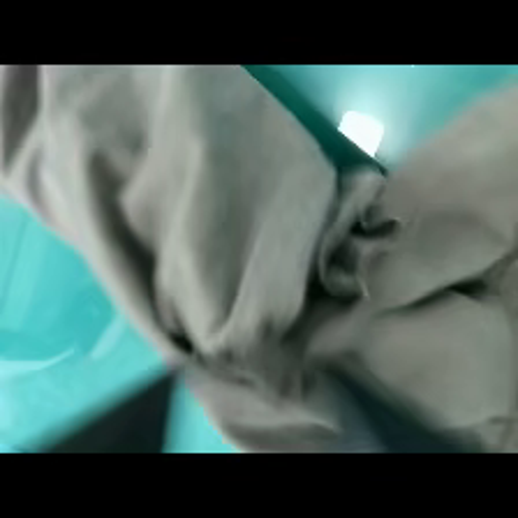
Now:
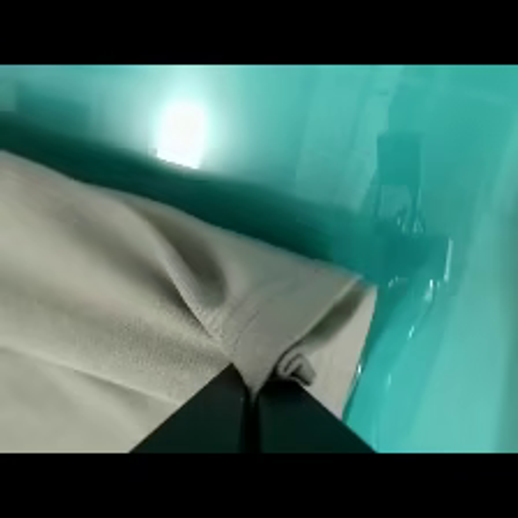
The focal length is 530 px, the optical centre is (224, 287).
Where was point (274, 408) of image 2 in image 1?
on the gripper
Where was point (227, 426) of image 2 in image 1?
on the gripper
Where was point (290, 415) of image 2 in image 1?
on the gripper
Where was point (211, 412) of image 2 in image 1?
on the gripper
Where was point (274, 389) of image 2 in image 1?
on the gripper
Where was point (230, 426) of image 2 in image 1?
on the gripper
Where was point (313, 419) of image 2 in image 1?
on the gripper
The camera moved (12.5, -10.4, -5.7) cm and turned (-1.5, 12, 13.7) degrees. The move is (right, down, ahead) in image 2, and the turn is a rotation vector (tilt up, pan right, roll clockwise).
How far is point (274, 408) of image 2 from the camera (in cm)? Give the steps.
Match in image 1: it moves with the camera, so can't triangulate
Depth ≈ 12.5 cm
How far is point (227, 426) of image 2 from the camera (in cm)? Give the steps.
Match in image 1: it moves with the camera, so can't triangulate
Depth ≈ 11.6 cm
